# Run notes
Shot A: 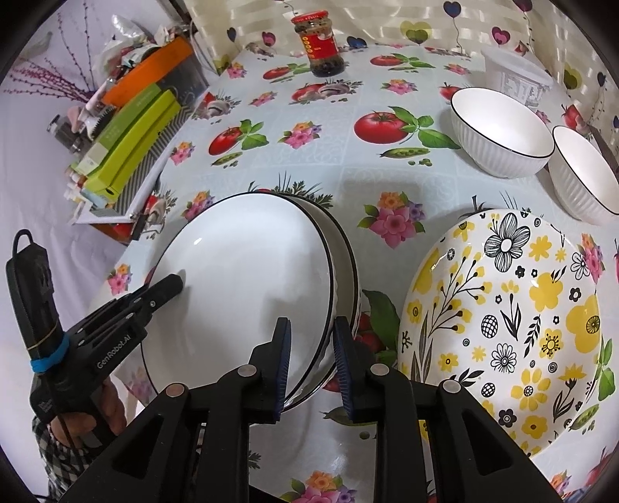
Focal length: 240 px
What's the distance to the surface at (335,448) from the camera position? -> 143 mm
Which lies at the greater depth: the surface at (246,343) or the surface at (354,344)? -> the surface at (246,343)
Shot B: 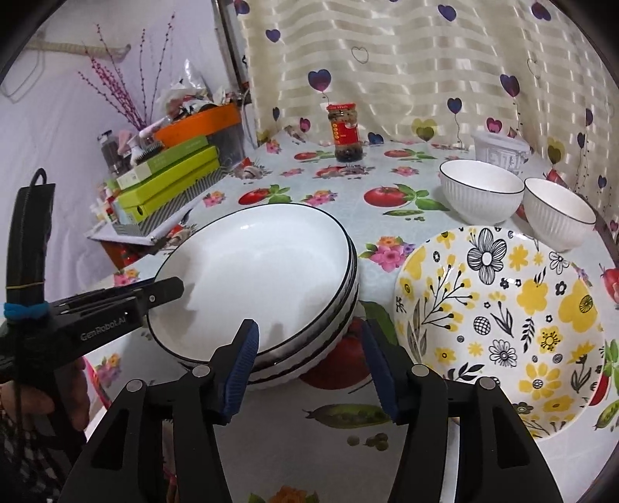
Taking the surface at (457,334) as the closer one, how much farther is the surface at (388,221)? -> 142 mm
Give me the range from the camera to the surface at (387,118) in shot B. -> 530 mm
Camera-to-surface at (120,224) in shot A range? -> 761 mm
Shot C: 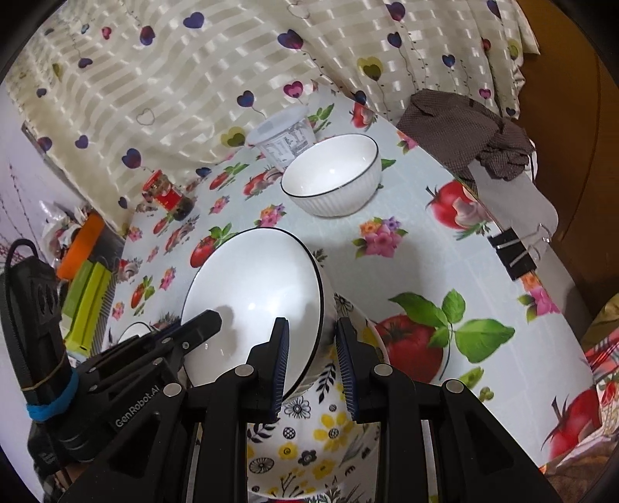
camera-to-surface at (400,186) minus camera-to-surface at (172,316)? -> -74 mm
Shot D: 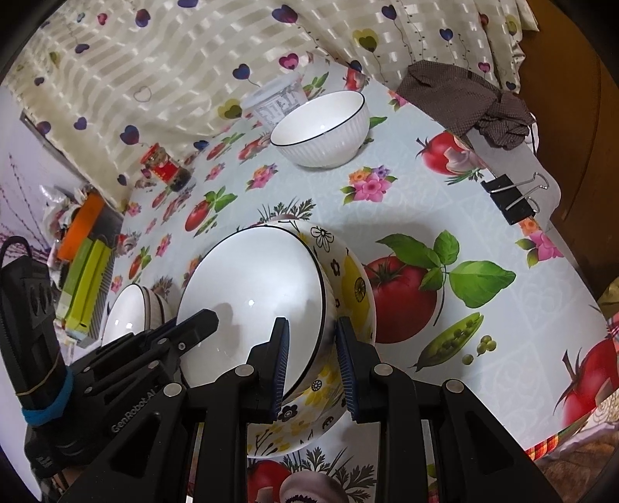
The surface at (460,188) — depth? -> 175 mm
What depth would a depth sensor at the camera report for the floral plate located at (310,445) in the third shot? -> 148 mm
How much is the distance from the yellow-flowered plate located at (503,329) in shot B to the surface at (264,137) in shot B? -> 681 mm
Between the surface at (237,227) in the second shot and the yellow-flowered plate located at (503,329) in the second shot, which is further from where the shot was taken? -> the surface at (237,227) in the second shot
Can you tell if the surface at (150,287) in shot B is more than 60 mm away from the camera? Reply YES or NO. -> YES
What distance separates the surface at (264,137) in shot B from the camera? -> 603 mm
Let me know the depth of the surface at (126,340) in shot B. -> 216 mm
